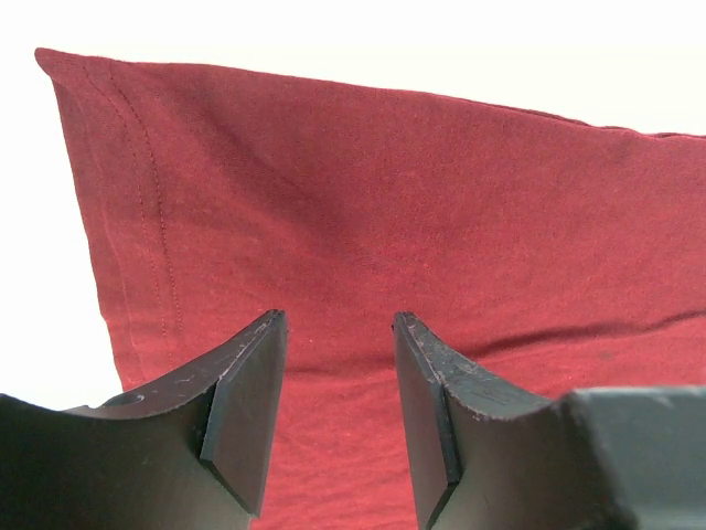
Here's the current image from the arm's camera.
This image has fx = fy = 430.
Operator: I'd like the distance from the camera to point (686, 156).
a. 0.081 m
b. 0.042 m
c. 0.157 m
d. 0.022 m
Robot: c
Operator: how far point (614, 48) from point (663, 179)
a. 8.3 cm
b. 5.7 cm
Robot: b
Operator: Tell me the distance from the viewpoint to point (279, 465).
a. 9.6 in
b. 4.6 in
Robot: a
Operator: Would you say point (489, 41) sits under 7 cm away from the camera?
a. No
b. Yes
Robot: a
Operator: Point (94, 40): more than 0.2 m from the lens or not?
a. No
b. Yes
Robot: a
